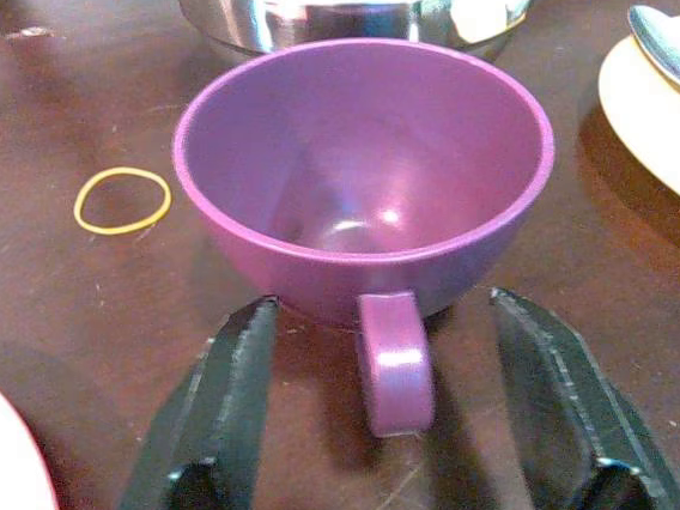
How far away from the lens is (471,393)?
152 millimetres

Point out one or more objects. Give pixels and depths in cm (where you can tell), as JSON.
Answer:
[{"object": "yellow rubber band", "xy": [121, 199]}, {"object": "handle", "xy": [393, 362], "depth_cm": 9.9}, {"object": "purple cup", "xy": [364, 188], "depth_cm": 19.5}]

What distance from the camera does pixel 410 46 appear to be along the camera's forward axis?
0.17 meters

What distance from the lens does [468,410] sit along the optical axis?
0.15 meters

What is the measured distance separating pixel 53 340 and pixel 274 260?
0.363 feet

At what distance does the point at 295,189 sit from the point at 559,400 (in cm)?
13.2

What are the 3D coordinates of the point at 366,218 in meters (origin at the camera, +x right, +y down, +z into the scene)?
(0.011, -0.015, 0.196)

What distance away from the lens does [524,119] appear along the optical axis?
13.8cm

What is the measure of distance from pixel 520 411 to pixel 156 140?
214mm

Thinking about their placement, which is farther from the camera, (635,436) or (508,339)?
(508,339)

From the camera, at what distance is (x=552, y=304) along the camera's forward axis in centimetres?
17.3

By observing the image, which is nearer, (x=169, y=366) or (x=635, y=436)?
(x=635, y=436)

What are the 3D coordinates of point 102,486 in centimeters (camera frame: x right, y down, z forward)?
(-6.8, 6.7, 14.2)

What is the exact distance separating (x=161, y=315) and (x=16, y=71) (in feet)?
0.75

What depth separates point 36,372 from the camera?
0.17 meters

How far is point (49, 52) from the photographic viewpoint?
0.31 metres

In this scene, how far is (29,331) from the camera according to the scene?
177mm

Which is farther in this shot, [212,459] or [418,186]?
[418,186]
